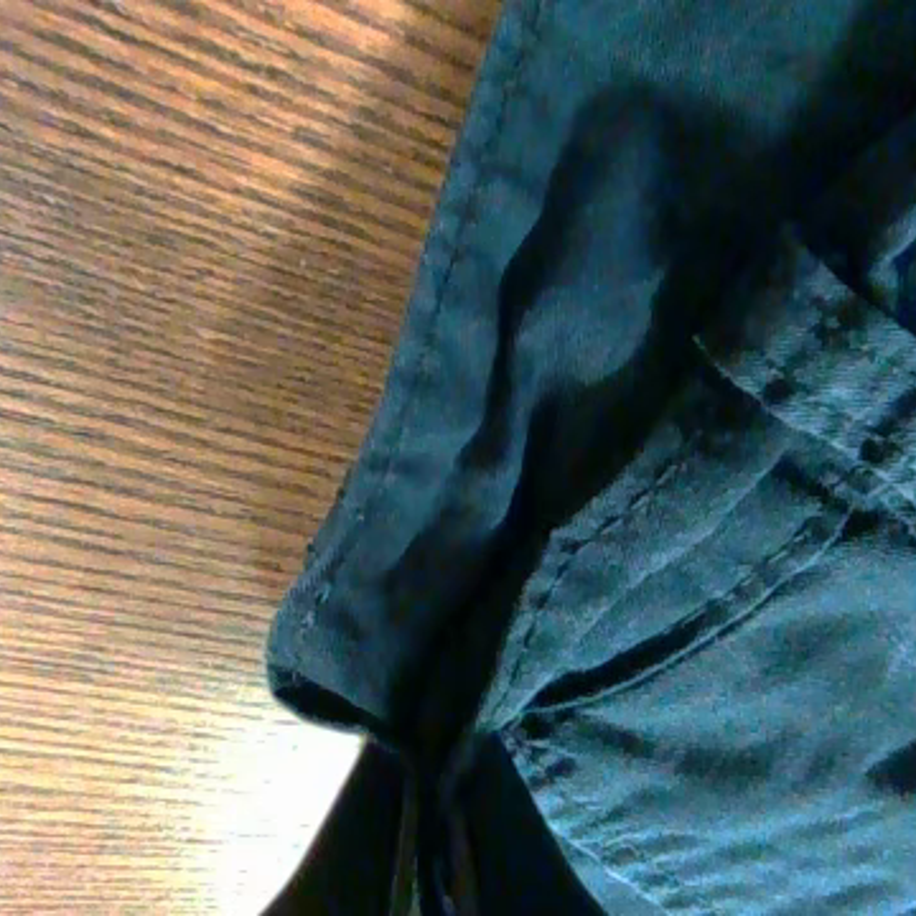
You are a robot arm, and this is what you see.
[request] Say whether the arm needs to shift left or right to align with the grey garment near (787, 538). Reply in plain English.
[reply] To center on the grey garment near (787, 538), the arm must translate right.
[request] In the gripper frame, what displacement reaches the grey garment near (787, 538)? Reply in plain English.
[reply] The fingertips will meet the grey garment near (787, 538) after a gripper-frame move of 1.6 in to the right, 0.9 in up and 0.4 in forward.
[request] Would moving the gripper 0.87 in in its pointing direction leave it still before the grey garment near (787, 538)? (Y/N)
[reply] N
